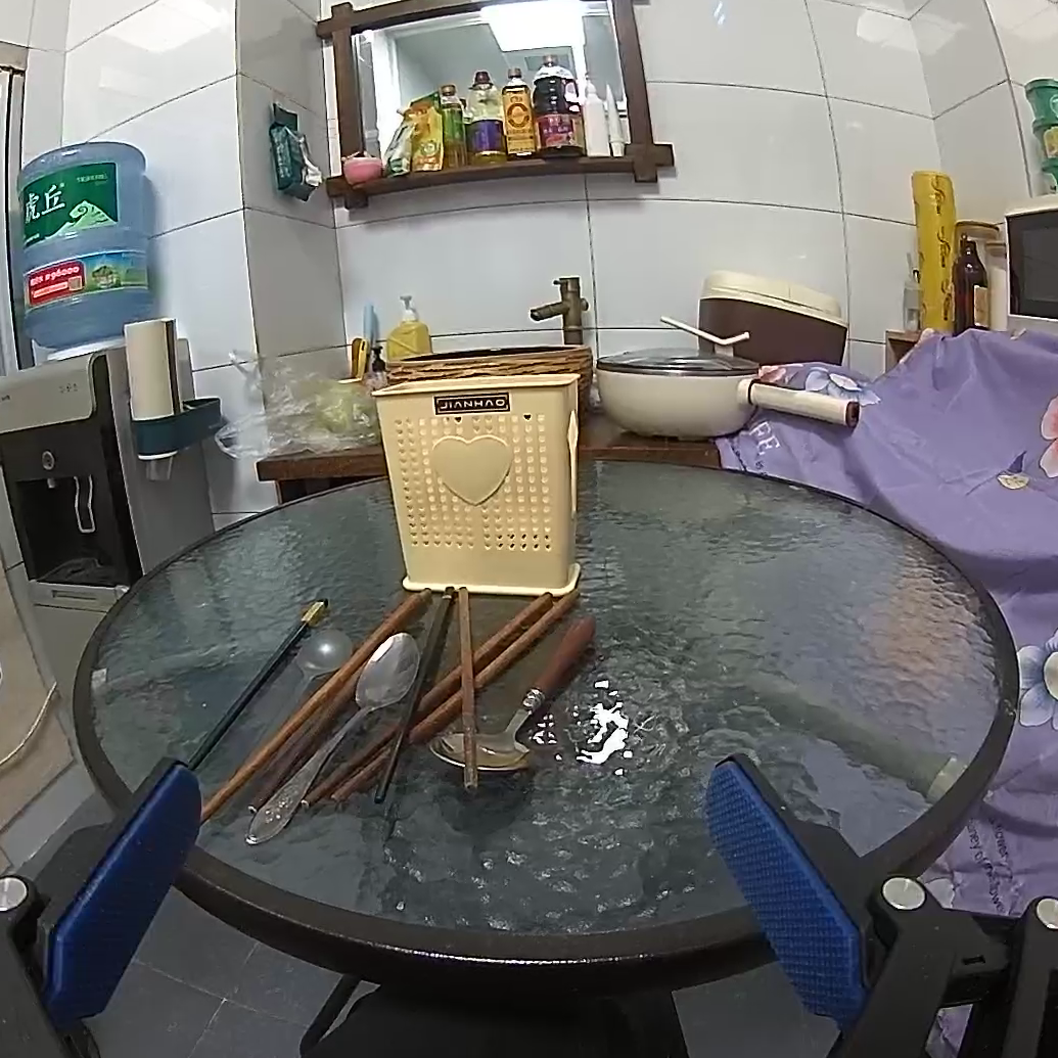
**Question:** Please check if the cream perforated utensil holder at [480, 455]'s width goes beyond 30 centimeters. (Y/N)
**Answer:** N

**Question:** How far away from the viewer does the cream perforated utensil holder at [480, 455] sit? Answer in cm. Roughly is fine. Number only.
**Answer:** 43

